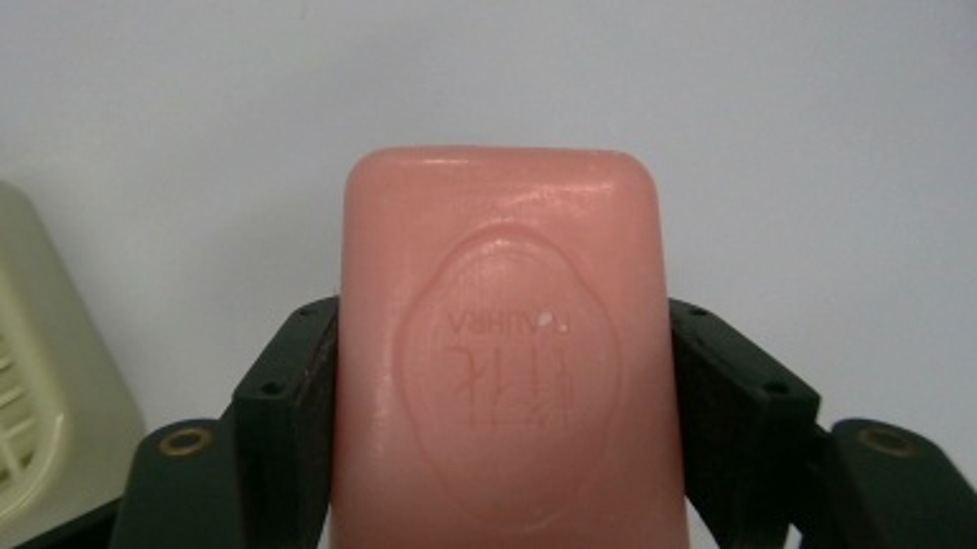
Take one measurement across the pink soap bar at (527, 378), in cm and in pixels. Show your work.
True span ≈ 4.9 cm
Edge pixels: (339, 378), (672, 378)
Span in pixels = 672 - 339 = 333 px
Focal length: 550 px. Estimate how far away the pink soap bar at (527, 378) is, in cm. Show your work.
Distance = focal length * true span / span in pixels = 550 * 4.9 / 333 = 8.1 cm
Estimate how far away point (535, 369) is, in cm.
7.8
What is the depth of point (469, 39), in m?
0.204
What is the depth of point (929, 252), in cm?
17.8
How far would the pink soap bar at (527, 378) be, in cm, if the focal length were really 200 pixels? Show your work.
Distance = focal length * true span / span in pixels = 200 * 4.9 / 333 = 2.9 cm
